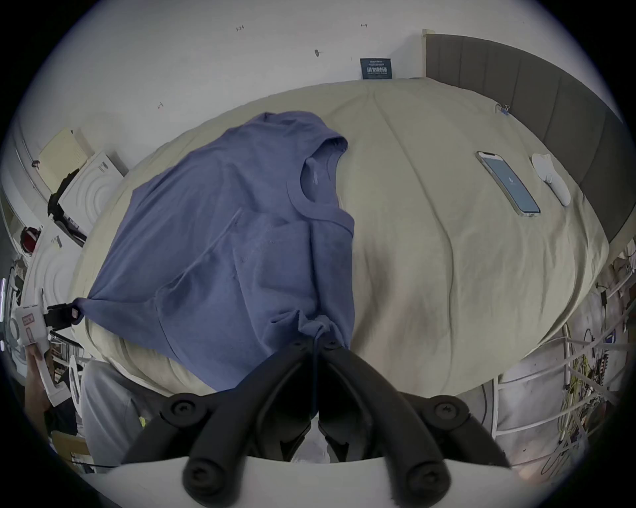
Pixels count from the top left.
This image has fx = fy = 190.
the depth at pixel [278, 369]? roughly 6.9 centimetres
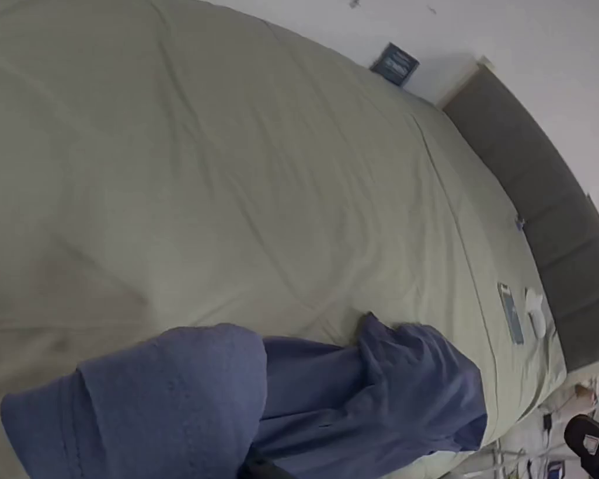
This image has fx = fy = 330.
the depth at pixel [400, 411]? roughly 25.7 centimetres
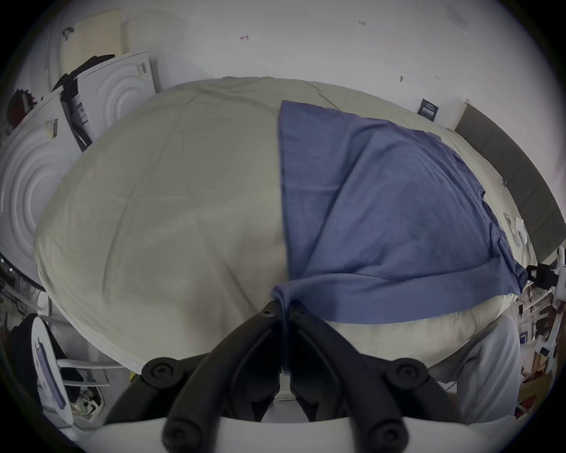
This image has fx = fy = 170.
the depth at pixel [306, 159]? roughly 24.0 centimetres
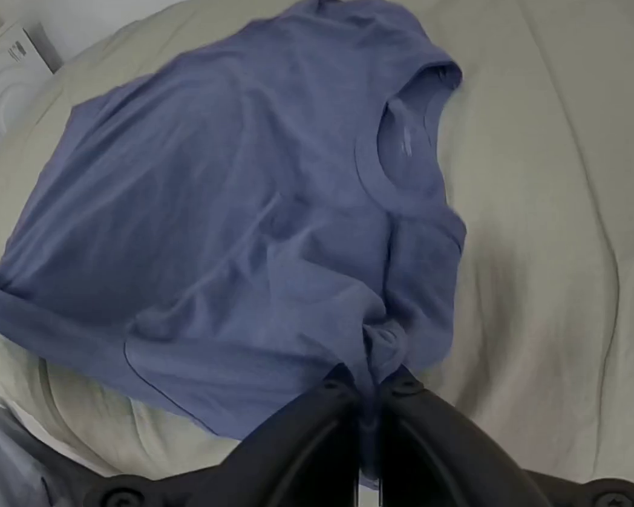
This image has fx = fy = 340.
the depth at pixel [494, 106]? roughly 23.7 centimetres
